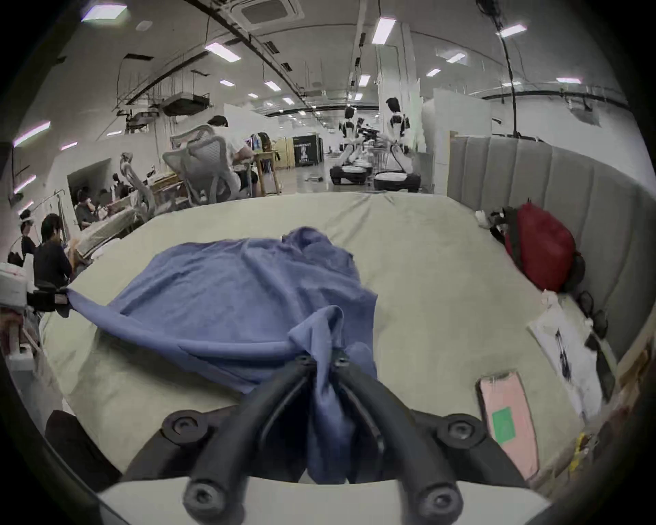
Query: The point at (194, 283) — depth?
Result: 35.1 centimetres
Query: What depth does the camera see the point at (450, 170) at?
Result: 84.1 centimetres
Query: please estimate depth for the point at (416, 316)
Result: 27.6 centimetres
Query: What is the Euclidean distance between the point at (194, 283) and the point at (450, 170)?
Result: 119.6 centimetres
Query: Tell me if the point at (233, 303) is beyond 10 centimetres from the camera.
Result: Yep
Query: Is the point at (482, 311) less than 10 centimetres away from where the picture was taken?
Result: Nope
